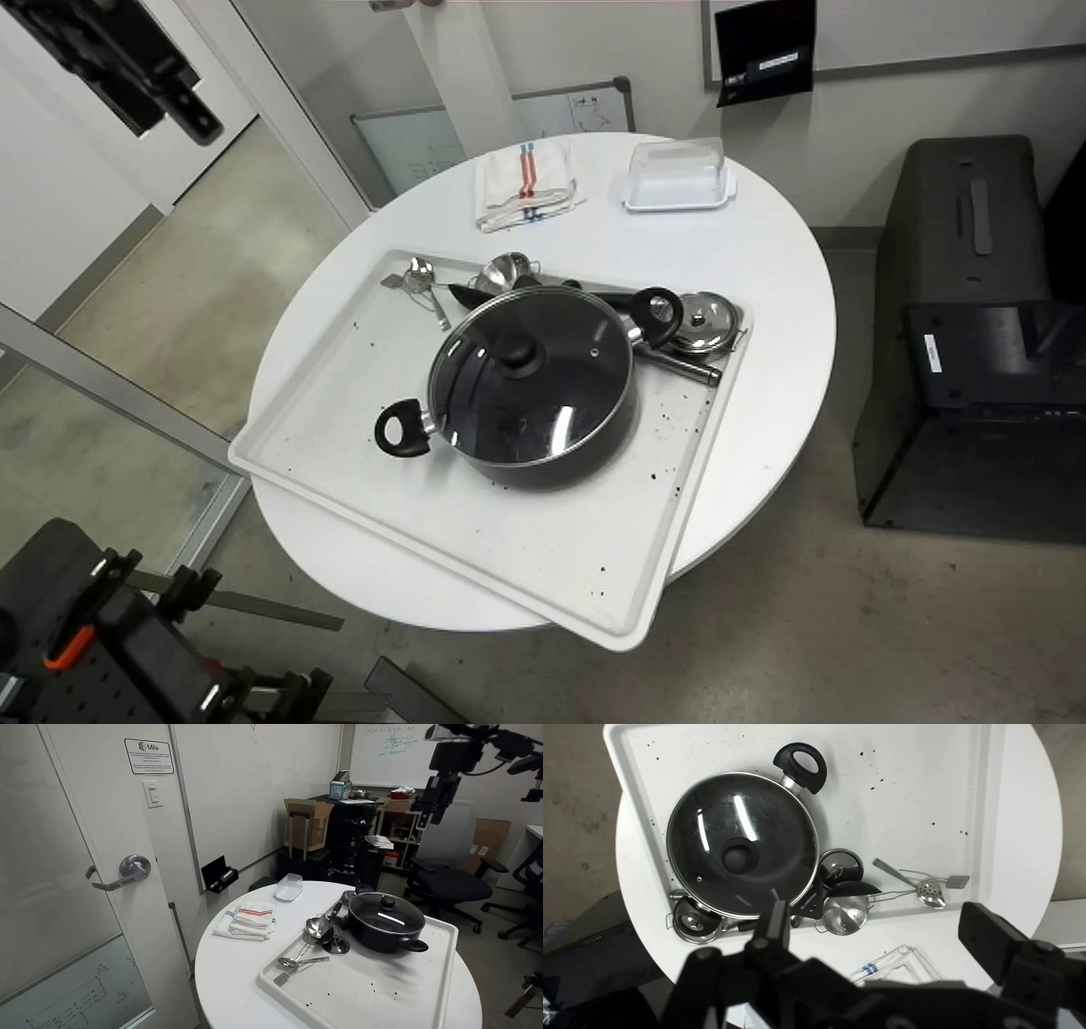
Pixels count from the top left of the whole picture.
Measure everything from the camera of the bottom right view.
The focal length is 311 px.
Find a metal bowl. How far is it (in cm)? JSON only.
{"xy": [844, 916], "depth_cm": 58.9}
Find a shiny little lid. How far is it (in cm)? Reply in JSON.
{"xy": [841, 864], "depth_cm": 60.9}
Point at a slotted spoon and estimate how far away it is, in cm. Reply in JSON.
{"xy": [930, 892], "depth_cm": 60.1}
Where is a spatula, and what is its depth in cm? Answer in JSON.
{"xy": [957, 882], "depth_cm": 61.6}
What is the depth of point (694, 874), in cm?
55.0
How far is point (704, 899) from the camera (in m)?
0.55
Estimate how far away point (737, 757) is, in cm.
54.9
